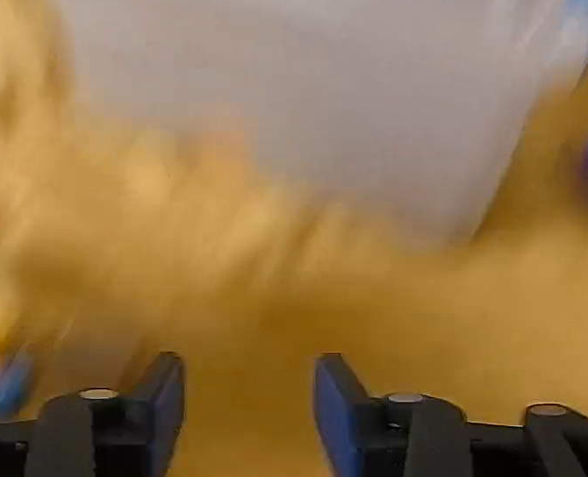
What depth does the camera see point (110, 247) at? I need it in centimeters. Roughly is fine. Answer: The camera is 29 cm from point (110, 247).
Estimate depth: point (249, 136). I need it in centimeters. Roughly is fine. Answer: About 31 cm from the camera.
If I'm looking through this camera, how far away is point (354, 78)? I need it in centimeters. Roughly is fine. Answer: 25 cm from the camera.
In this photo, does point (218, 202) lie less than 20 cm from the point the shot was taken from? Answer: No.
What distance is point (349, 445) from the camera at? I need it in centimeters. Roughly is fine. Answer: It's roughly 10 cm from the lens.
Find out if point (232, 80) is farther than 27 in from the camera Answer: No.
